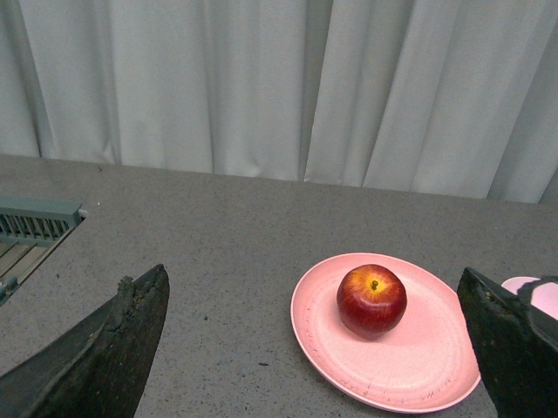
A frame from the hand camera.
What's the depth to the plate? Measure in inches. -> 15.8 inches
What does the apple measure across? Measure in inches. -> 3.0 inches
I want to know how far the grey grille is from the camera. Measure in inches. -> 24.9 inches
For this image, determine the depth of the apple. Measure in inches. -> 15.1 inches
